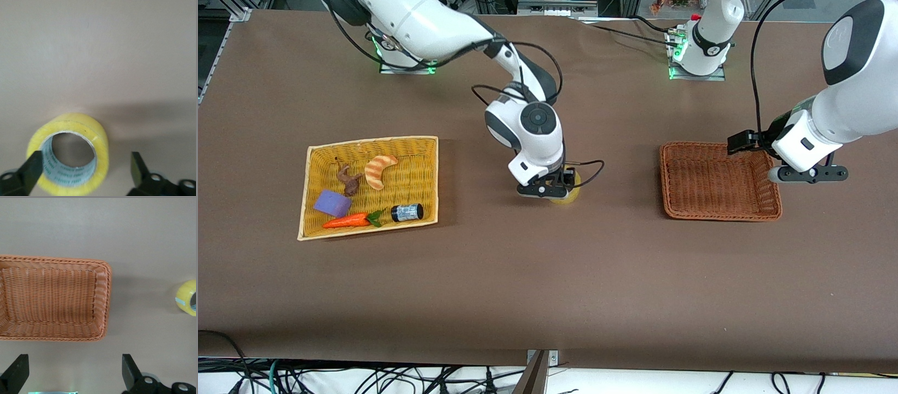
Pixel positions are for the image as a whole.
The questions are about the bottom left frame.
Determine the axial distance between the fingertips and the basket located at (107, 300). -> About 270mm.
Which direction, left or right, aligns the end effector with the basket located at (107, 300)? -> Right.
